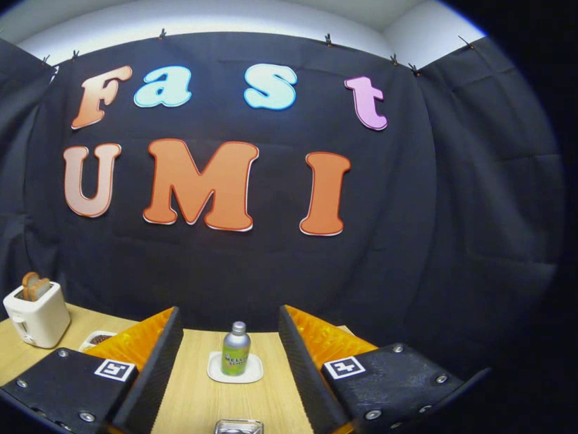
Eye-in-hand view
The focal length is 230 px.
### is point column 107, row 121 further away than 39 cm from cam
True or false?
True.

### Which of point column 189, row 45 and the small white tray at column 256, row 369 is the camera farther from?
Point column 189, row 45.

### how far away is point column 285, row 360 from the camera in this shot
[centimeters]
53.0 cm.

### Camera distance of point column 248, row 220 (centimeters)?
70.0 cm.

